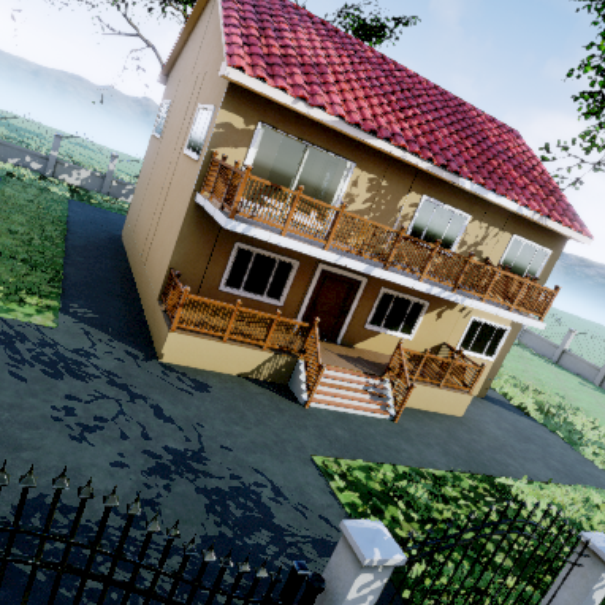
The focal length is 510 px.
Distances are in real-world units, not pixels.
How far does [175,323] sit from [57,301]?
353cm

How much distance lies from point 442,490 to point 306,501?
12.2 ft

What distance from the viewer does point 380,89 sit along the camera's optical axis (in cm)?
1548

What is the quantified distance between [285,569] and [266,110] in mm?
10159

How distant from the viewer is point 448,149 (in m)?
15.2

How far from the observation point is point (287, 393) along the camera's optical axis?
1284 cm

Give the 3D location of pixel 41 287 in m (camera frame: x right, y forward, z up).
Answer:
(-6.87, 13.00, 0.40)

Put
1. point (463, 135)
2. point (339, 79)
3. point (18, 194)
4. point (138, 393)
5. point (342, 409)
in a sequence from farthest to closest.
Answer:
point (18, 194) > point (463, 135) > point (339, 79) > point (342, 409) > point (138, 393)

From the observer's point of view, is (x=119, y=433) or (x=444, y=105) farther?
(x=444, y=105)

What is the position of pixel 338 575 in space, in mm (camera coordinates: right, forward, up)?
(293, 4309, -2329)

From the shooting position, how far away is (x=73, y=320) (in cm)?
1195

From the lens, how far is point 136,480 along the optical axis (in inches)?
298

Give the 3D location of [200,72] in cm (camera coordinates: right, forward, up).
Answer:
(-310, 1514, 690)

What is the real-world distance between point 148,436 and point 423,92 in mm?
14677

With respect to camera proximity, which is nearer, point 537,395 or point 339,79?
point 339,79

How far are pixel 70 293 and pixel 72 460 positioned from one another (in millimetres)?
7144

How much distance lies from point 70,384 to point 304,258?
735cm

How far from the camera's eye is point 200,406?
1048 cm

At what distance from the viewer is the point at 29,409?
814 cm

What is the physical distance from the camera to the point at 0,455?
6929 millimetres

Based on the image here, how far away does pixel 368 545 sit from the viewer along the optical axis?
13.5 feet

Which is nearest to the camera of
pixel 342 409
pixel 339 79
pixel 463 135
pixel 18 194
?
pixel 342 409

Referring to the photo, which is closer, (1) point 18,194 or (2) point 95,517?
(2) point 95,517
